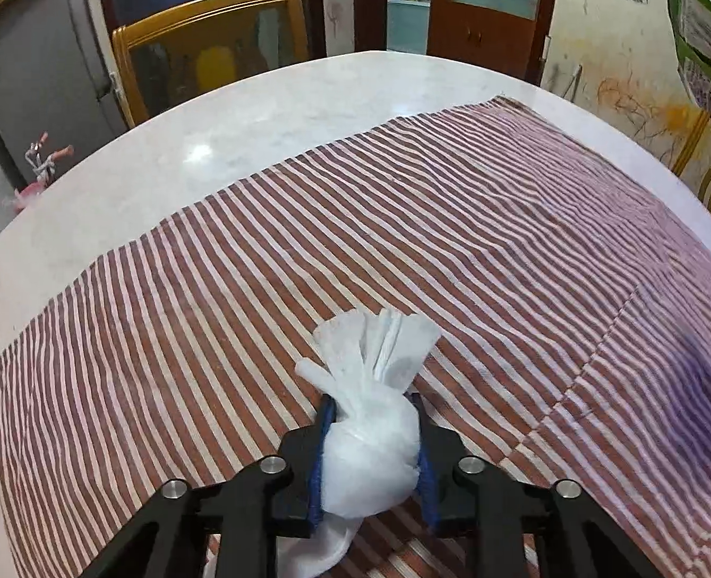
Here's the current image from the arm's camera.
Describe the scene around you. You are over a white table with a rounded edge, partly covered by a brown and white striped cloth, and your black gripper is holding a bunched-up piece of white tissue-like material. Beyond the table there is a wooden chair, a brown cabinet and a pale wall with orange and brown marks on it. Something small and pink is at the table's far left edge.
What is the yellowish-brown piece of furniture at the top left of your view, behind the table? A wooden chair
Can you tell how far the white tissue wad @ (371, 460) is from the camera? Roughly 8.1 centimetres from the viewpoint.
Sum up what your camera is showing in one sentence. Your gripper is holding a bunched white tissue-like wad above a striped cloth on a white table in a room with a chair and a cabinet.
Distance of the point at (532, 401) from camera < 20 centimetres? Yes
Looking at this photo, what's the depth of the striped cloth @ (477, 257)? 16.6 centimetres.
